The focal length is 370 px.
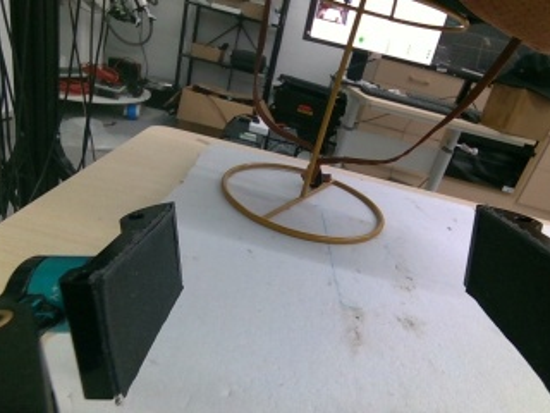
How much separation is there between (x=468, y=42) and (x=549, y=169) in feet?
4.733

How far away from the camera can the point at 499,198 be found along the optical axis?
8.983ft

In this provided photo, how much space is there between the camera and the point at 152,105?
302.6cm

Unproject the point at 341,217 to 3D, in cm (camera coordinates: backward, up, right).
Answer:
(-35.2, -1.1, 6.3)

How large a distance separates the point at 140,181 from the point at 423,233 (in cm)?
28.1

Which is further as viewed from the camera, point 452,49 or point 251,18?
point 251,18

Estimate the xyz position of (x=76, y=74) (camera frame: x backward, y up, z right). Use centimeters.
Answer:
(-241.6, 84.2, -126.9)

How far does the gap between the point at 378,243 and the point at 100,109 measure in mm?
2716

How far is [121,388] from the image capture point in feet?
0.230

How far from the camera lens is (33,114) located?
1.053 metres

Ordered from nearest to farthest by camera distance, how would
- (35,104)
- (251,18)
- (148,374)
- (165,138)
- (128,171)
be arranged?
(148,374) → (128,171) → (165,138) → (35,104) → (251,18)

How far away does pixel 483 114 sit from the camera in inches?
63.03

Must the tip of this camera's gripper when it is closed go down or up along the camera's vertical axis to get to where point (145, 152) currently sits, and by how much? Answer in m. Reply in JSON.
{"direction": "up", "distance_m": 0.070}

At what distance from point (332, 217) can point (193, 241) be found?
0.464 ft

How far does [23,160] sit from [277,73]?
2.495 meters

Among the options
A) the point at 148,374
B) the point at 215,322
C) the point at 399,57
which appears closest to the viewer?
the point at 148,374

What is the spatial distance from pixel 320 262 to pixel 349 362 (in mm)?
91

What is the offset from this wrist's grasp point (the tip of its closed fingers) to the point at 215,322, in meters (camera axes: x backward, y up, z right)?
(-0.082, -0.053, -0.044)

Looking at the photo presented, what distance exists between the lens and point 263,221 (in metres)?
0.302

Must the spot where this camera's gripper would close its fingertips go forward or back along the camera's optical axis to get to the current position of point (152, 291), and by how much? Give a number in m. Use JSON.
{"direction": "back", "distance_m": 0.030}

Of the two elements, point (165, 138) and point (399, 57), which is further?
point (399, 57)

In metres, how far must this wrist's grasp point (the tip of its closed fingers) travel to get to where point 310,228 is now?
0.205

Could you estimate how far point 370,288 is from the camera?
25.5 centimetres

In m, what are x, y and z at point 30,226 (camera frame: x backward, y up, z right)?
(-0.261, -0.014, -0.168)

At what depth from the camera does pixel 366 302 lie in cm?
24.0

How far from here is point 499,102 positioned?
1.528 m

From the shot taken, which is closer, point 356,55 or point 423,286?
point 423,286
